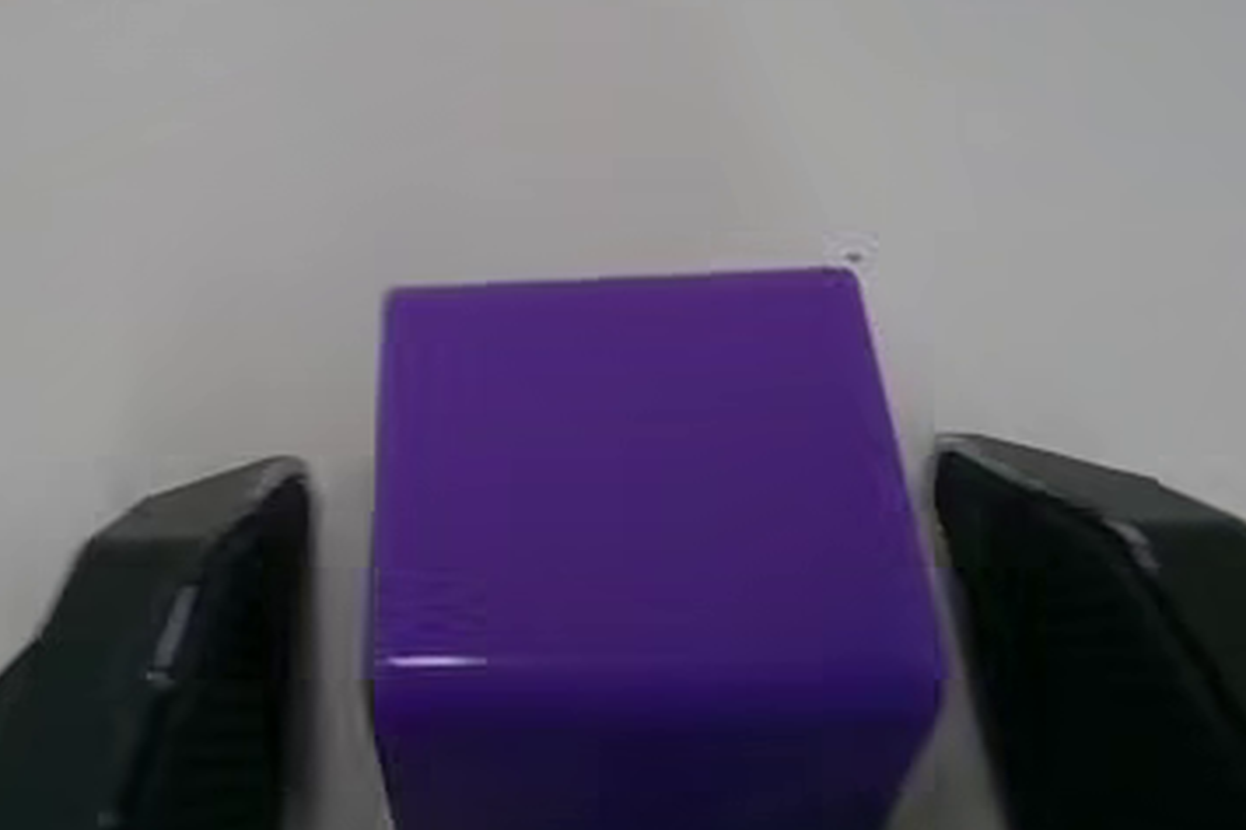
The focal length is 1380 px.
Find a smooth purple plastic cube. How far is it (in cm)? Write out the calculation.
Location: (649, 572)
Opposite edges: (369, 599), (931, 574)
Apparent span = sqrt((931 - 369)^2 + (599 - 574)^2) = 563 px
Physical span ≈ 3.1 cm
Distance = focal length * physical span / apparent span = 1380 * 3.1 / 563 = 7.6 cm
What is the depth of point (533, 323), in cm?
9.0
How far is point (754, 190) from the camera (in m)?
0.140
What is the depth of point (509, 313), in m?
0.091
